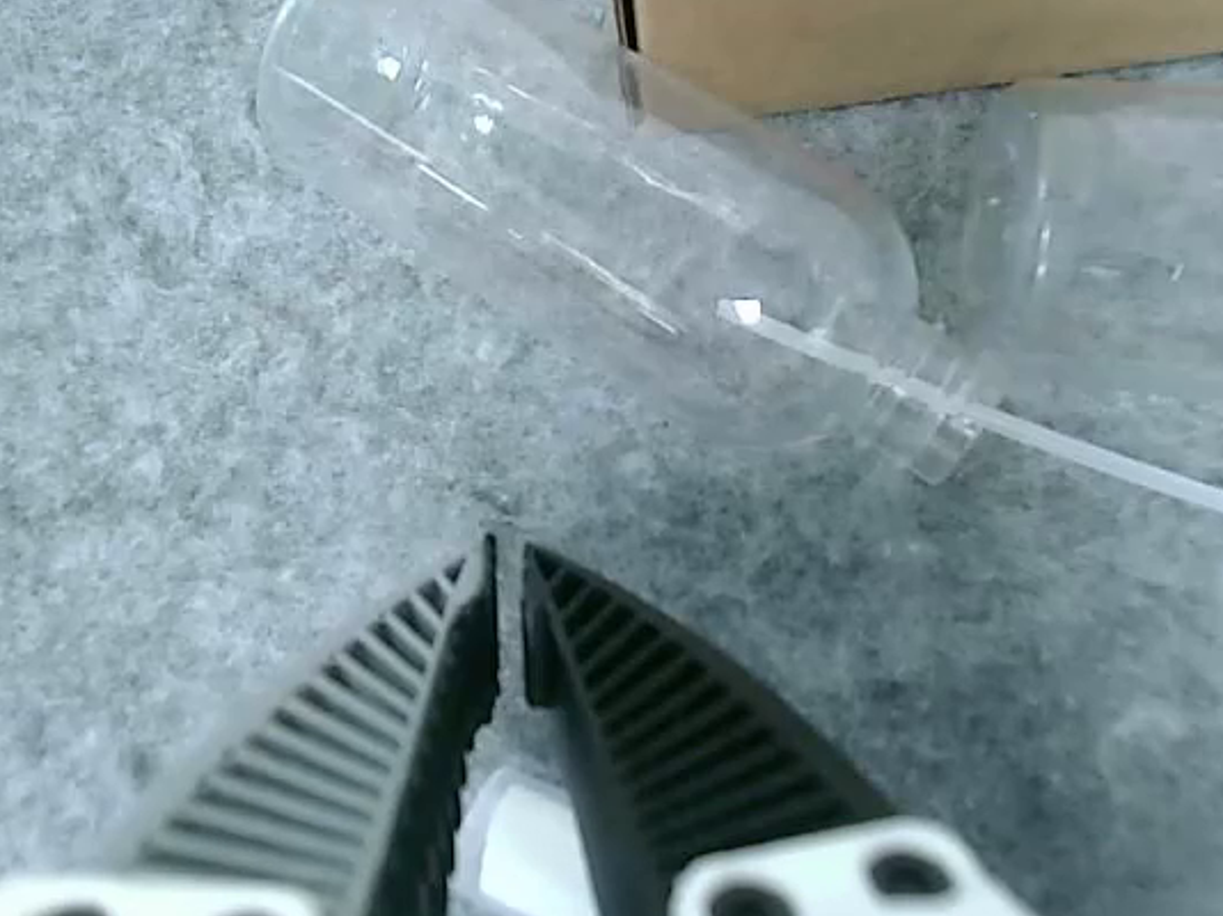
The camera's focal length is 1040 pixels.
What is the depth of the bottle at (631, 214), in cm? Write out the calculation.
Real size ≈ 4.2 cm
Endpoints: (560, 340), (700, 95)
Apparent size = sqrt((700 - 560)^2 + (340 - 95)^2) = 282 px
Depth = focal length * real size / apparent size = 1040 * 4.2 / 282 = 15.5 cm
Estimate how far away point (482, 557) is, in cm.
13.0
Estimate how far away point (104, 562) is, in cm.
15.8
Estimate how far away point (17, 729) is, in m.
0.16
